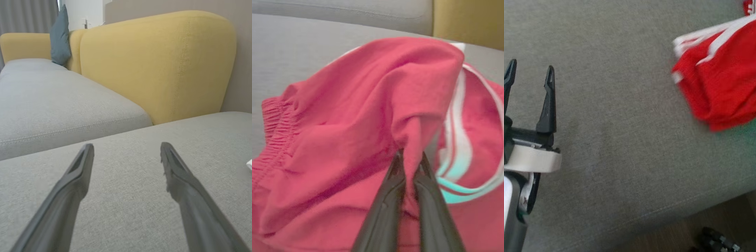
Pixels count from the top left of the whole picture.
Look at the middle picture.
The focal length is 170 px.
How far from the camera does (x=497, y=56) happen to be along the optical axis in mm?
349

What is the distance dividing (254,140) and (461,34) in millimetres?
469

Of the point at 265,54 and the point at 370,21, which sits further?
the point at 370,21

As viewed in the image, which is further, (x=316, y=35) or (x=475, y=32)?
(x=475, y=32)

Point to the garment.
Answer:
[365,115]

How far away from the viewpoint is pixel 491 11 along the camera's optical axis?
359mm

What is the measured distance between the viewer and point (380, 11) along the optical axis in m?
0.50

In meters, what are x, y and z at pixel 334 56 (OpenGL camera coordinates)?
(-0.064, 0.104, -0.281)

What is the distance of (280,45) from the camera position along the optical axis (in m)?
0.29

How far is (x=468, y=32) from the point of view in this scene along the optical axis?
40.8 centimetres

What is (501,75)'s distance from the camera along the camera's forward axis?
0.965 feet

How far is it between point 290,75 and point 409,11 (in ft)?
1.40

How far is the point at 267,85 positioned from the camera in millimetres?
237

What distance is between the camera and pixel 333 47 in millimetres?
298

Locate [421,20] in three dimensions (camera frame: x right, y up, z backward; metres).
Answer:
(0.129, 0.312, -0.515)

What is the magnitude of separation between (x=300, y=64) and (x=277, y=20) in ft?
0.56

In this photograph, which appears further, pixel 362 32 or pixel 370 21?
pixel 370 21

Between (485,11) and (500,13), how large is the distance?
3.3 centimetres
